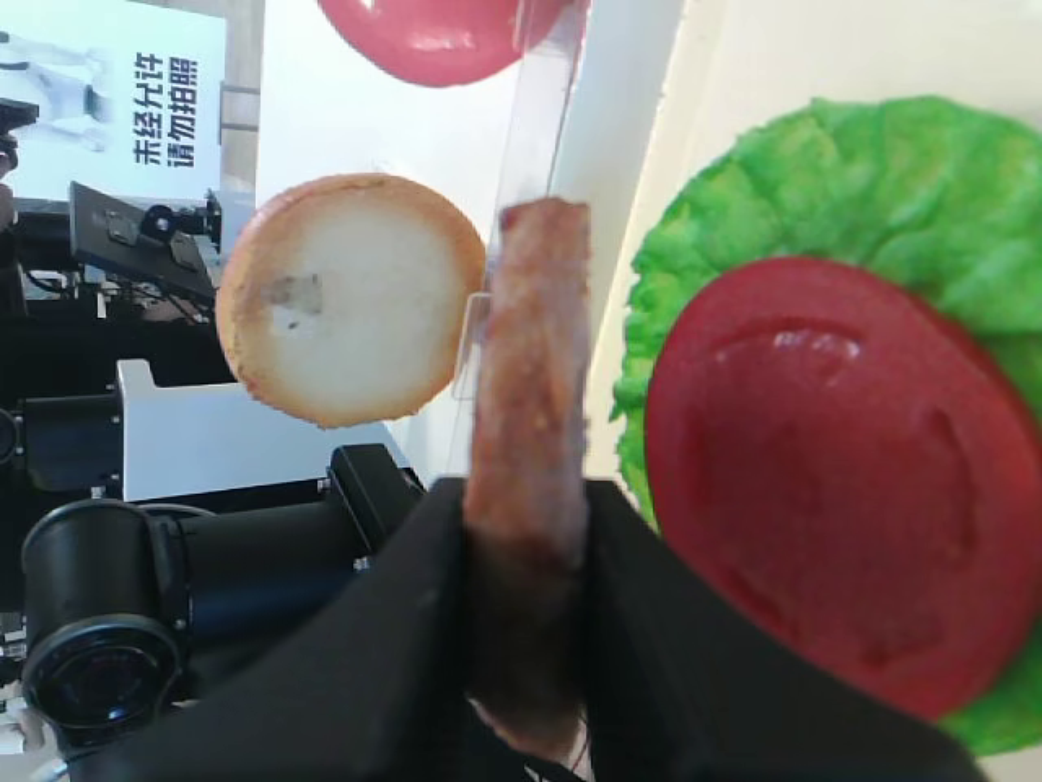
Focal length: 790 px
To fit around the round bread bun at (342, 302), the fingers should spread 0.086 metres.
